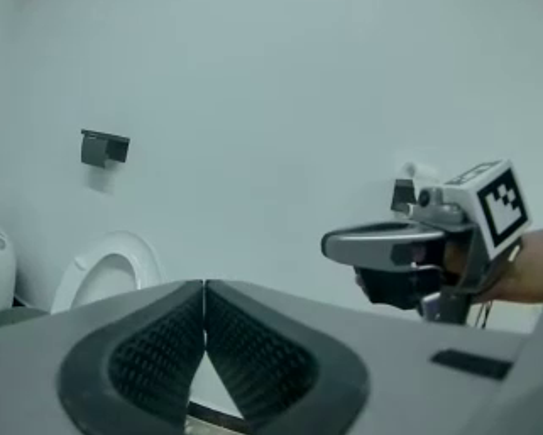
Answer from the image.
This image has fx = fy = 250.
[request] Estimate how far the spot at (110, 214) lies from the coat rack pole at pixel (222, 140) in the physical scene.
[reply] Can't see any coat rack pole
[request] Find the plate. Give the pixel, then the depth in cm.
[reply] Not visible
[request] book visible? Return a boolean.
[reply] False
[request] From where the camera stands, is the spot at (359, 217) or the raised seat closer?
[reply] The raised seat
